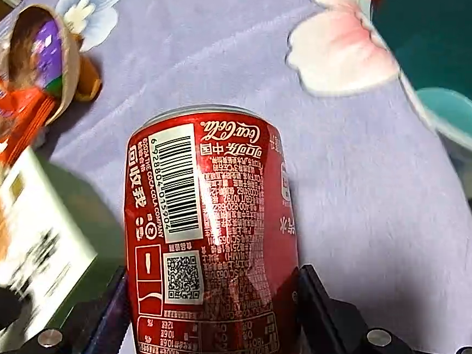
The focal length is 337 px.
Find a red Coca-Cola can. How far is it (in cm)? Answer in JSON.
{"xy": [213, 252], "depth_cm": 9.0}
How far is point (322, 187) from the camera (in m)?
0.161
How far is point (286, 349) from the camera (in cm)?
9.2
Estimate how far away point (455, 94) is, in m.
0.387
